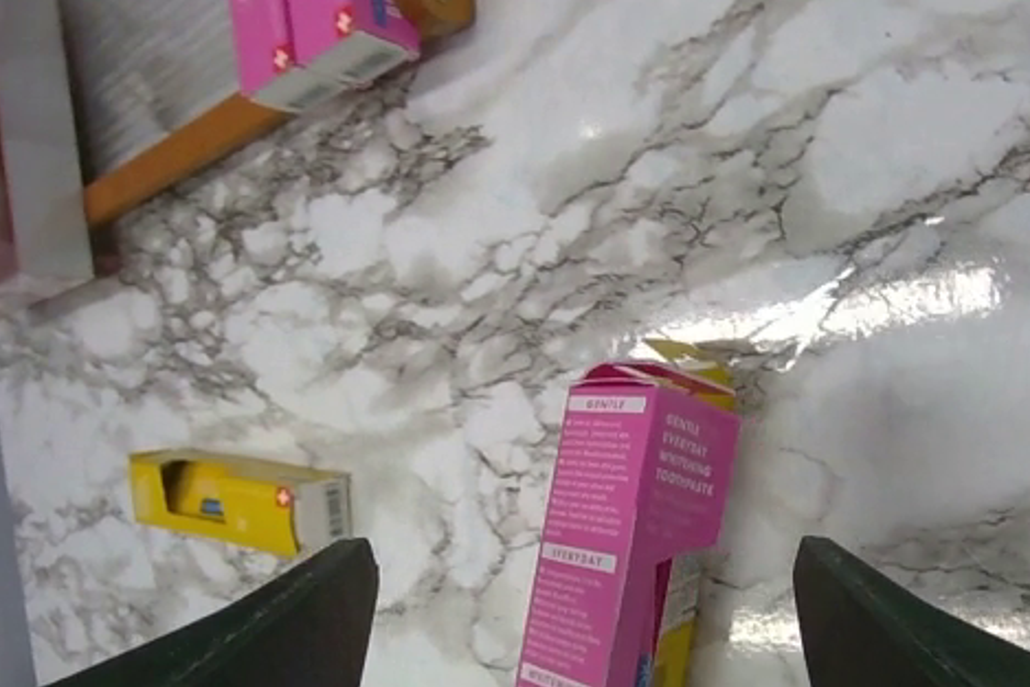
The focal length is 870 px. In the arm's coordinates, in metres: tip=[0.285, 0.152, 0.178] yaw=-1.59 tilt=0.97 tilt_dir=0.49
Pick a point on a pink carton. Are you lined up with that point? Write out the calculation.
Pink carton: pixel (354, 36)
Spot straight below the gripper: (887, 475)
Offset right in the image ≈ -0.180 m
Offset up in the image ≈ 0.164 m
Image right, in the arm's axes = (cos(yaw), sin(yaw)) = (cos(-1.59), sin(-1.59)) = (-0.019, -1.000)
Image up, in the arm's axes = (-sin(yaw), cos(yaw)) = (1.000, -0.019)
Move = offset right * image right + offset up * image up = -0.180 * (-0.019, -1.000) + 0.164 * (1.000, -0.019) = (0.167, 0.177) m
Goal = tip + move = (0.285, 0.152) + (0.167, 0.177) = (0.452, 0.329) m
Length of the move = sqrt(0.167^2 + 0.177^2) = 0.243 m
Lined up (within 0.02 m)? 0.243 >= 0.02, so no
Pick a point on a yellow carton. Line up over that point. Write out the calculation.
Yellow carton: pixel (266, 505)
Spot straight below the gripper: (887, 475)
Offset right in the image ≈ -0.289 m
Offset up in the image ≈ -0.025 m
Image right, in the arm's axes = (cos(yaw), sin(yaw)) = (cos(-1.59), sin(-1.59)) = (-0.019, -1.000)
Image up, in the arm's axes = (-sin(yaw), cos(yaw)) = (1.000, -0.019)
Move = offset right * image right + offset up * image up = -0.289 * (-0.019, -1.000) + (-0.025) * (1.000, -0.019) = (-0.020, 0.289) m
Goal = tip + move = (0.285, 0.152) + (-0.020, 0.289) = (0.265, 0.441) m
Length of the move = sqrt((-0.020)^2 + 0.289^2) = 0.290 m
Lined up before the move (within 0.02 m)? 0.290 >= 0.02, so no
